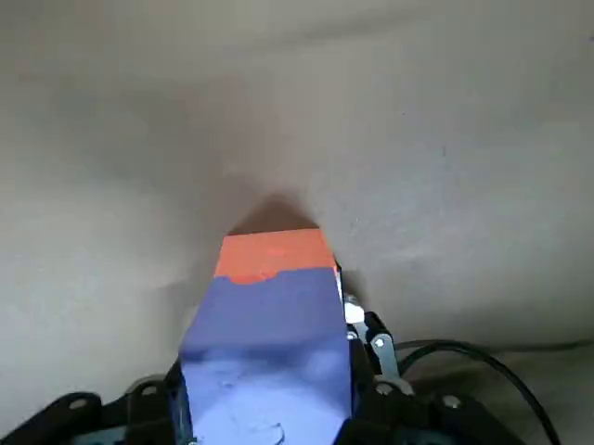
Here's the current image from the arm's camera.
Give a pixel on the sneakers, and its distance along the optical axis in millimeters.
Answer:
not visible
Where in the image do you see an orange block, and how far from the camera (in millimeters)?
Answer:
column 275, row 255, 191 millimeters
Relative to the camera, is pixel column 64, row 259 nearer than the purple block? (yes/no)
Answer:
no
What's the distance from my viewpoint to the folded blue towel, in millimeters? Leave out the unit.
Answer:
not in frame
